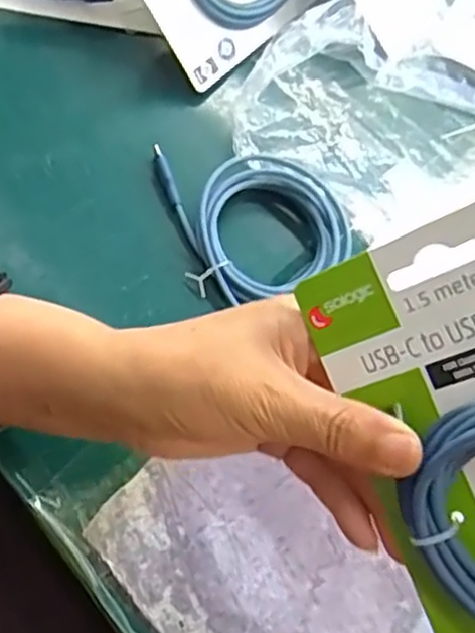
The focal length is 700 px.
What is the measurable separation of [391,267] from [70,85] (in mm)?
267

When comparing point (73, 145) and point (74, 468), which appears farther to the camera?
point (73, 145)

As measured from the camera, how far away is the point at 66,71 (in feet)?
1.421

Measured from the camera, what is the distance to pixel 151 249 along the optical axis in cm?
39.9

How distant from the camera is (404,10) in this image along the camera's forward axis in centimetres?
44.5

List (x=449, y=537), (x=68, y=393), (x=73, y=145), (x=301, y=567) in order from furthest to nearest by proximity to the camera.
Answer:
(x=73, y=145) → (x=301, y=567) → (x=68, y=393) → (x=449, y=537)

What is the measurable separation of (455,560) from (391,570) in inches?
4.55

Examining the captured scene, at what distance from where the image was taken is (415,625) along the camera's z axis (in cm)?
34.3

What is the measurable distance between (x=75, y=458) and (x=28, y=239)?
134 mm

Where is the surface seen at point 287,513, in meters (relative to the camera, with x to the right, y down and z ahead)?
(0.023, 0.099, 0.356)

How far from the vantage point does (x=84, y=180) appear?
1.346 ft

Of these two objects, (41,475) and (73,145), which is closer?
(41,475)

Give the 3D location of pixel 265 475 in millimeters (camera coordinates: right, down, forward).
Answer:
(12, 81, 361)

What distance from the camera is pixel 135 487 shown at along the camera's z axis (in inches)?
13.80

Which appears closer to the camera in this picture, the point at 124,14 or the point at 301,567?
the point at 301,567

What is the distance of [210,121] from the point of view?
0.437m

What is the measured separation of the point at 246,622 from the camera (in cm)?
33.4

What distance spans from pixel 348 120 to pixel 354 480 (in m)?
0.249

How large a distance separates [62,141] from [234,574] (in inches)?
10.39

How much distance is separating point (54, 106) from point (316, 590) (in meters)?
0.310

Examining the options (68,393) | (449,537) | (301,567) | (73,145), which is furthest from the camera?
(73,145)

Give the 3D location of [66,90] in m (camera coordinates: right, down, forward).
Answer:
(-0.107, -0.141, 0.429)

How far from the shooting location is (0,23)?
44.5 centimetres
